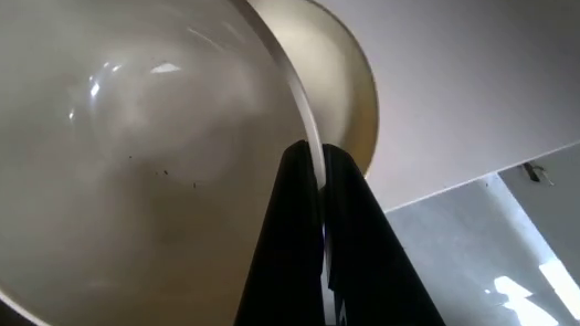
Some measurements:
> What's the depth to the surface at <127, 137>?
7.2 inches.
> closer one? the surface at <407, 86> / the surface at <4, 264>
The surface at <4, 264>.
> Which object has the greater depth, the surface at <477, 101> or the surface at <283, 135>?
The surface at <477, 101>.
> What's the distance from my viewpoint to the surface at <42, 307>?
6.0 inches.
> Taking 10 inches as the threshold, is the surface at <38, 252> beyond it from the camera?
No.
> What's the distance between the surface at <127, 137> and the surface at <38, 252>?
2.6 inches.
